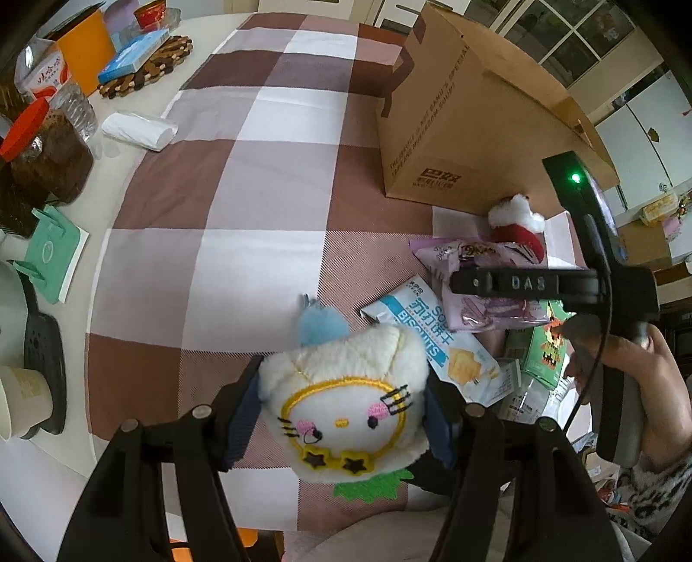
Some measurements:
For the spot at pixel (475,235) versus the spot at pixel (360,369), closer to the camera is the spot at pixel (360,369).
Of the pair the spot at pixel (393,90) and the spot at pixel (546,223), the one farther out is the spot at pixel (546,223).
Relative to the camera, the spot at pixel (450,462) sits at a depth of 6 centimetres.
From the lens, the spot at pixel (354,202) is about 25 centimetres away.
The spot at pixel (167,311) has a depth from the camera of 19 centimetres.
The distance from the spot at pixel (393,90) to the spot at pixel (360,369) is 29 centimetres.
